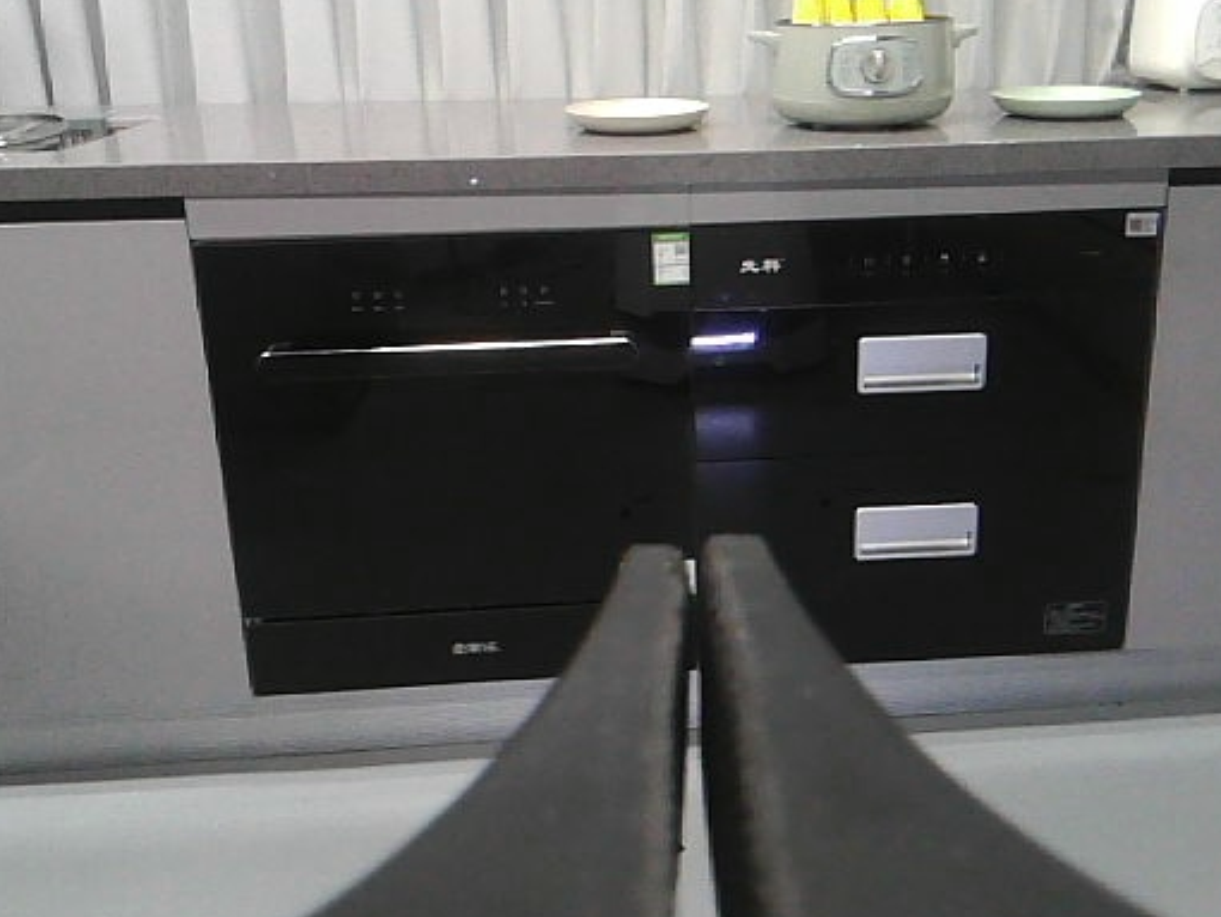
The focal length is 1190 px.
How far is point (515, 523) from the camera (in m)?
1.518
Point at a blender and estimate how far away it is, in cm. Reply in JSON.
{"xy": [1207, 13], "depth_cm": 176.0}
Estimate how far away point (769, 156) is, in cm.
140.2
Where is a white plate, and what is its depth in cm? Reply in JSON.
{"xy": [1021, 99], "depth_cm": 156.0}
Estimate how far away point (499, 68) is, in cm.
200.4
